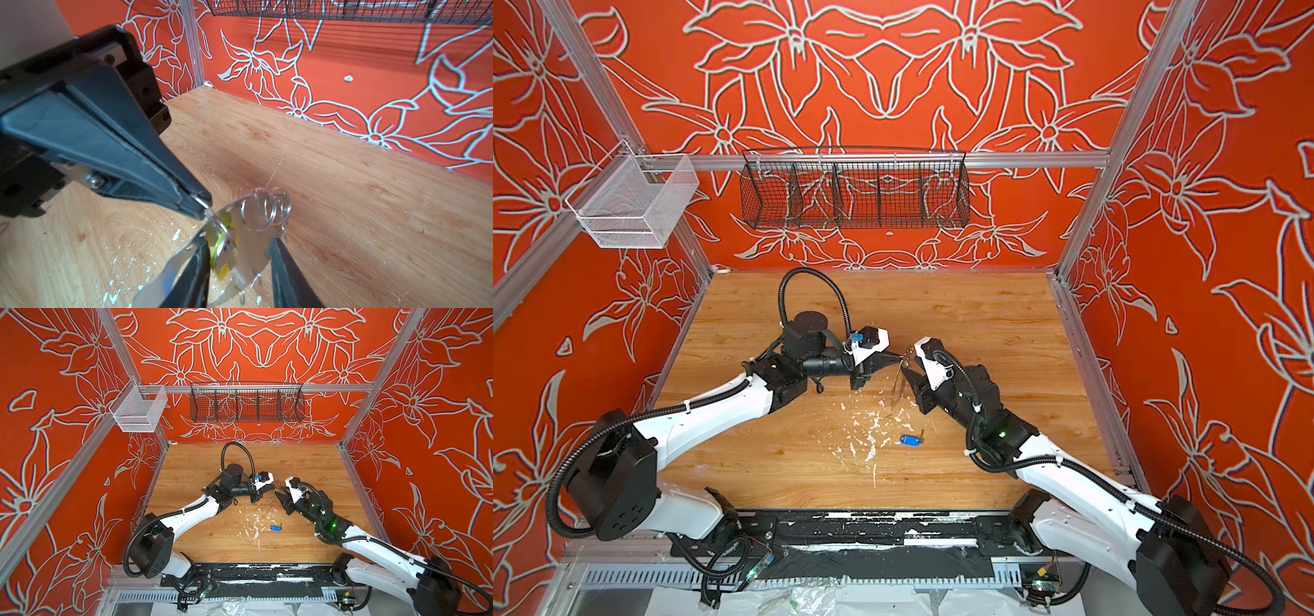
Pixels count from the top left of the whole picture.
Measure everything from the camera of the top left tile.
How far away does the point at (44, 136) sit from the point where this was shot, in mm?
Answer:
65 millimetres
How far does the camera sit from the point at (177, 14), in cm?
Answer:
68.5 centimetres
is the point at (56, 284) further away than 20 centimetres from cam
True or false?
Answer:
True
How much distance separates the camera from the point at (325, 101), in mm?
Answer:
535 millimetres
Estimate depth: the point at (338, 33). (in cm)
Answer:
43.5 centimetres
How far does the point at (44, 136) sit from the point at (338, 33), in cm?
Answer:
55.9 centimetres
